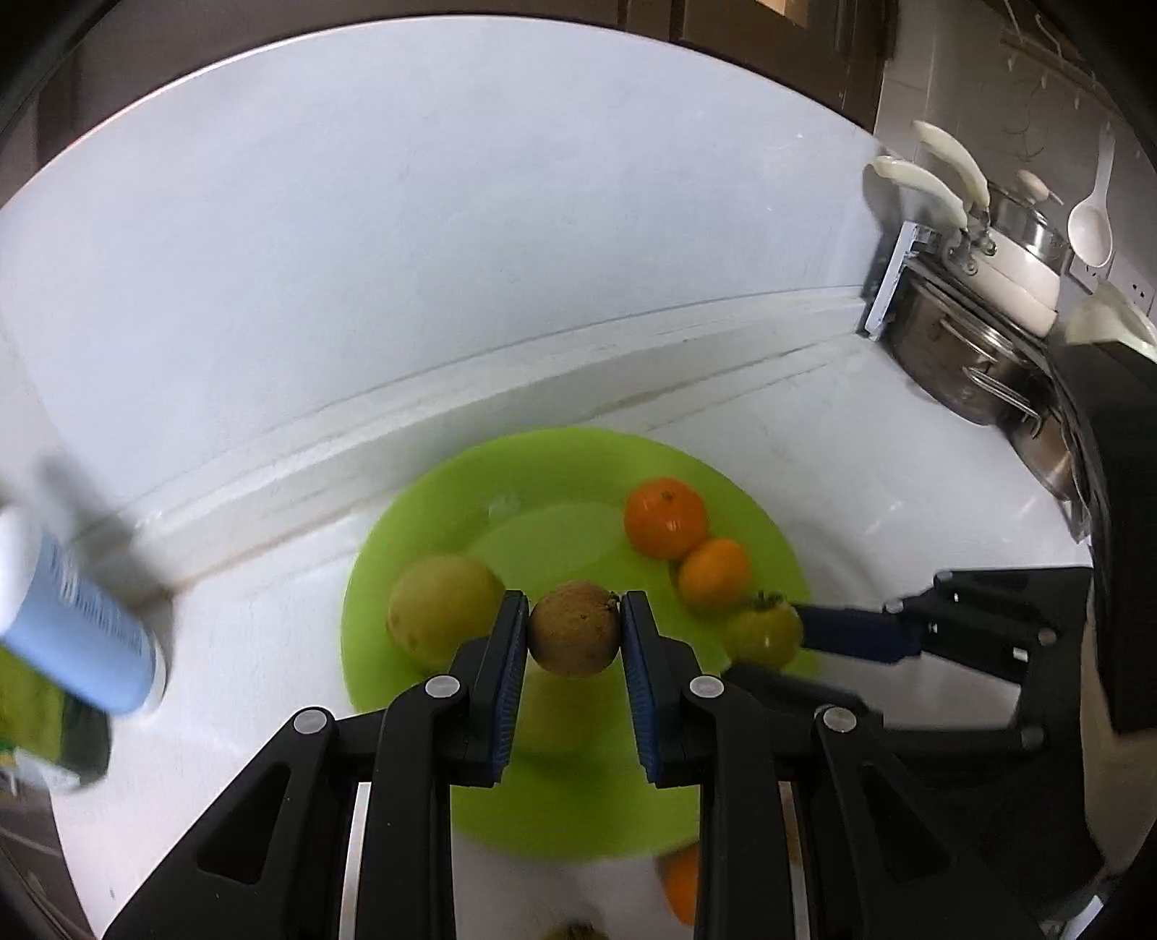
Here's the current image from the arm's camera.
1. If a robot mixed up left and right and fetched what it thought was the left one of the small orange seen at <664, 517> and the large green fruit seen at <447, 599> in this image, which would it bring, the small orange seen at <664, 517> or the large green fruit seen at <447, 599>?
The small orange
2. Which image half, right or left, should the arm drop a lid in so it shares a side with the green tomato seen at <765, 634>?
Right
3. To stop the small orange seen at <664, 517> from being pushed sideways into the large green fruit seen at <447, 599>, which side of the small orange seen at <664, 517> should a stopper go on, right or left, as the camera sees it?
Left
